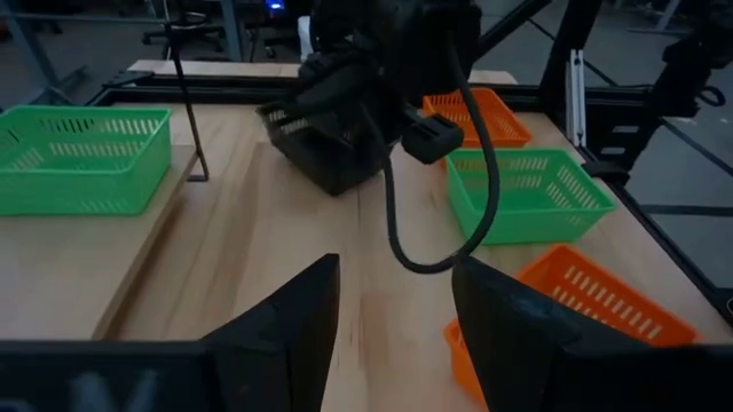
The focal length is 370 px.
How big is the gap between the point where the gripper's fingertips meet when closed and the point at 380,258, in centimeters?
27.0

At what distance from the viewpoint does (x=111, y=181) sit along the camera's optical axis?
0.305 m

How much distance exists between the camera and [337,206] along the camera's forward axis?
0.435 meters

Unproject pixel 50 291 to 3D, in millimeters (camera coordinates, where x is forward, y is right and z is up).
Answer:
(277, -240, -61)

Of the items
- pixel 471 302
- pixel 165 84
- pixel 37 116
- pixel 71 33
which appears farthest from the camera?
pixel 71 33

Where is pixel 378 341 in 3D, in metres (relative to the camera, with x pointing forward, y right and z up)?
(0.309, 0.008, -0.109)

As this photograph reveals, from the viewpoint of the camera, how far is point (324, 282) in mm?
84

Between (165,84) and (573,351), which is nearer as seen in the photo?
(573,351)

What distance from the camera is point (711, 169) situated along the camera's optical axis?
2.191 meters

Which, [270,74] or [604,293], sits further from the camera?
[270,74]

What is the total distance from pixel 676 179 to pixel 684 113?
183.2 cm

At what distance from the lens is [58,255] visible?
30.3 centimetres

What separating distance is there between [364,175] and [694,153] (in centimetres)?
280.9

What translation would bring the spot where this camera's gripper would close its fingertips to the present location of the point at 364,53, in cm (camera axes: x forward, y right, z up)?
(19.6, -1.4, 14.9)

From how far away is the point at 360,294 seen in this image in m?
0.342

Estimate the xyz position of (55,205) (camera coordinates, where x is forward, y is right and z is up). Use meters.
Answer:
(0.323, -0.276, 0.005)

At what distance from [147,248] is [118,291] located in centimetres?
5.1

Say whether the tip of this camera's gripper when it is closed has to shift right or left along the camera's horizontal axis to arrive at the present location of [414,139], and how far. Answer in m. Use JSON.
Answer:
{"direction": "right", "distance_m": 0.029}

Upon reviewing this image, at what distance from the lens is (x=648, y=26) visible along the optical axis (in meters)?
4.128

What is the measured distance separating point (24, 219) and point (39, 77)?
3030mm

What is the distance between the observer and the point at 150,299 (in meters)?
0.325

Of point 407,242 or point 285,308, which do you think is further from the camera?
point 407,242

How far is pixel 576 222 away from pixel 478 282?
1.154 ft

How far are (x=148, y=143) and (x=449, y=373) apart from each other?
1.073 feet

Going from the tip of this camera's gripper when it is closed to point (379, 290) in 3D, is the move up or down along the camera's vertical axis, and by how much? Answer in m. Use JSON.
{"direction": "down", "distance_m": 0.055}

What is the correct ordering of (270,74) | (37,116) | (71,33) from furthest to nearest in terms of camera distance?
(71,33) → (270,74) → (37,116)

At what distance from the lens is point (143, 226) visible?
1.084ft
